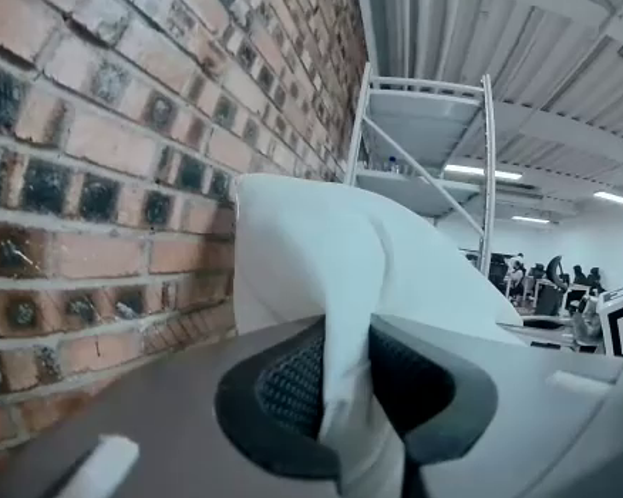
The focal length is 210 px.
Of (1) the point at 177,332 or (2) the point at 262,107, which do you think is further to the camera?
(2) the point at 262,107

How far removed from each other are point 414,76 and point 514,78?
118.9cm

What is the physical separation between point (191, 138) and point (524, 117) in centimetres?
310.9

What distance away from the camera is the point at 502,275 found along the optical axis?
3.42 m

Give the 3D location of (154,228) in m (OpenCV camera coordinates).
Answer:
(-0.212, -0.020, 0.263)

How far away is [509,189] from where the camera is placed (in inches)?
122.00

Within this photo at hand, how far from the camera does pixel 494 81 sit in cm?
127.0

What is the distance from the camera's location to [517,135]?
1.90 m

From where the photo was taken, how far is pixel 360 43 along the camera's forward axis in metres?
0.82

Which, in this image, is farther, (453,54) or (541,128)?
(541,128)

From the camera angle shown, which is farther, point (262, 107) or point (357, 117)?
point (357, 117)

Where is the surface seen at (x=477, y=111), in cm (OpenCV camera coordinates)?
(76.7, -62.5, 68.5)

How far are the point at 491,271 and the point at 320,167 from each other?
15.368 feet

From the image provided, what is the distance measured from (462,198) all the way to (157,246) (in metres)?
1.09

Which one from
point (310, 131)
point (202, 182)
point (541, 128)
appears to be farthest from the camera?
point (541, 128)

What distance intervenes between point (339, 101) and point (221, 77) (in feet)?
2.14

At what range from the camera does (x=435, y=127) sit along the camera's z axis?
0.94 m

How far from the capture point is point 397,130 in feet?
3.58

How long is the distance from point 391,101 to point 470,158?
3380mm

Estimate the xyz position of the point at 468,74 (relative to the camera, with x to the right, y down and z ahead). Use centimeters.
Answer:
(154.0, -171.0, 133.7)

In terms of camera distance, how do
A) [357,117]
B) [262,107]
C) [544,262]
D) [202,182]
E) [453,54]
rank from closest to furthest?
1. [202,182]
2. [262,107]
3. [357,117]
4. [453,54]
5. [544,262]

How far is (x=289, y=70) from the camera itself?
0.42 meters

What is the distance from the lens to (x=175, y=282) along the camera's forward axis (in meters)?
0.31
